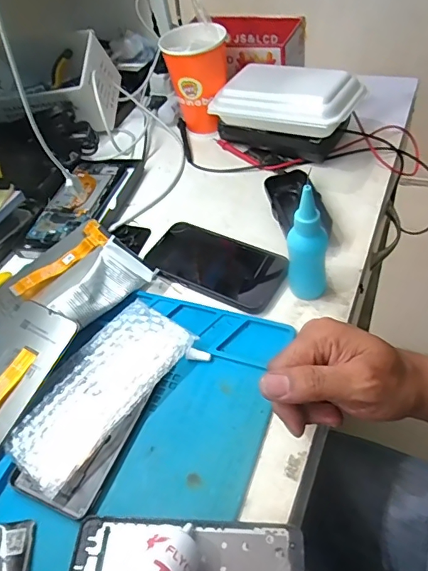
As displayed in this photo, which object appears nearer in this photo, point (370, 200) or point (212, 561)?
point (212, 561)

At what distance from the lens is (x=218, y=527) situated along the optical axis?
319mm

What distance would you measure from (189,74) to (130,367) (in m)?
0.391

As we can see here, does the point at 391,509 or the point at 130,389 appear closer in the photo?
the point at 130,389

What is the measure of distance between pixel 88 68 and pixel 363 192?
0.407m

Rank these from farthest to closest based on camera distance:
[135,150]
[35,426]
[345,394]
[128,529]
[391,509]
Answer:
[135,150]
[391,509]
[35,426]
[128,529]
[345,394]

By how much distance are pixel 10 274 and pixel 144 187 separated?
0.201 metres

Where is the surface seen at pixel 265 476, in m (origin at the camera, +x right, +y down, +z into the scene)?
(0.039, 0.145, 0.345)

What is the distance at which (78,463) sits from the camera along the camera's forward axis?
14.26 inches

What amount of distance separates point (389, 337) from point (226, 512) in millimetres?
1131

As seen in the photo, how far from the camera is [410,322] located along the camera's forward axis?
4.379 feet

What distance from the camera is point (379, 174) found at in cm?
54.7

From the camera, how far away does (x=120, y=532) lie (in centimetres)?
32.6

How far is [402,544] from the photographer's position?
46.3 cm

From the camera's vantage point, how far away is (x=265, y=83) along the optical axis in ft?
1.846

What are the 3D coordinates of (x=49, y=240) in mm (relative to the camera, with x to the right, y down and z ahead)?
(-195, -54, 538)

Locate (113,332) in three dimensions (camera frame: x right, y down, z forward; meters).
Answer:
(-0.095, 0.045, 0.432)

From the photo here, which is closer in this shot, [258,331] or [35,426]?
[35,426]

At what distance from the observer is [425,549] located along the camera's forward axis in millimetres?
451

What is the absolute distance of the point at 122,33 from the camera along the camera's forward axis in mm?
818

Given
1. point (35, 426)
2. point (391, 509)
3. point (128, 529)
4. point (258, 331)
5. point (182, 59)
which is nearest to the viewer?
point (128, 529)

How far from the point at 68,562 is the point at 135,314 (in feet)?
0.685

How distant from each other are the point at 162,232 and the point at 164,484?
0.294 m
